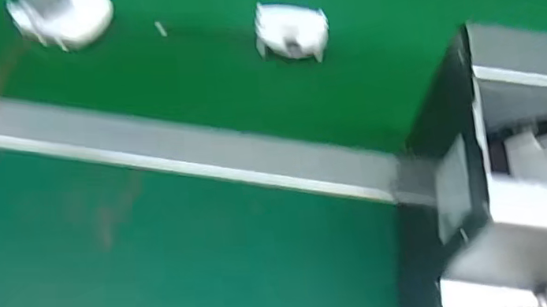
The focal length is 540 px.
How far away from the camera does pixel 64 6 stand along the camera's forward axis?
476 millimetres

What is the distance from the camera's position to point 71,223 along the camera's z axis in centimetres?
36.9

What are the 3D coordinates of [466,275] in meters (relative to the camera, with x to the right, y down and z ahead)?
(0.107, 0.068, 0.293)

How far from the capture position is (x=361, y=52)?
0.948 metres

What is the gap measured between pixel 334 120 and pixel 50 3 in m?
0.592

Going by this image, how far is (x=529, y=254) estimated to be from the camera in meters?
0.278

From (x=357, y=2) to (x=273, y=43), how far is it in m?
0.534

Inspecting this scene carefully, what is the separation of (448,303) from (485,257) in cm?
4.2

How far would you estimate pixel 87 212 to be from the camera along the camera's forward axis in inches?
14.70

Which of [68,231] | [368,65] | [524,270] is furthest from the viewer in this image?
[368,65]

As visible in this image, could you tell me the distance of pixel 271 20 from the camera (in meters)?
0.474

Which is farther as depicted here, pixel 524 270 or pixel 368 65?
pixel 368 65

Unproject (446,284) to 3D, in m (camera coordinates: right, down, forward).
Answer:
(0.088, 0.067, 0.269)

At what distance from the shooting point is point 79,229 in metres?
0.369

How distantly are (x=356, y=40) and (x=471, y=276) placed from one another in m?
0.710

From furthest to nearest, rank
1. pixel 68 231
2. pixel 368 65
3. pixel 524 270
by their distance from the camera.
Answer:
pixel 368 65 → pixel 68 231 → pixel 524 270

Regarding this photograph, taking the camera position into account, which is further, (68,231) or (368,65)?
(368,65)

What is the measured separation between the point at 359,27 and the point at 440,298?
2.429 ft

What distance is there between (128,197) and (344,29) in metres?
0.645

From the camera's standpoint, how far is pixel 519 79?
0.269 m

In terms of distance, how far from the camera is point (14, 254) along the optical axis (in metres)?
0.353

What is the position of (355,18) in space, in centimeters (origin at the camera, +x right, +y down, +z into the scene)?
(14.5, -23.8, 94.8)
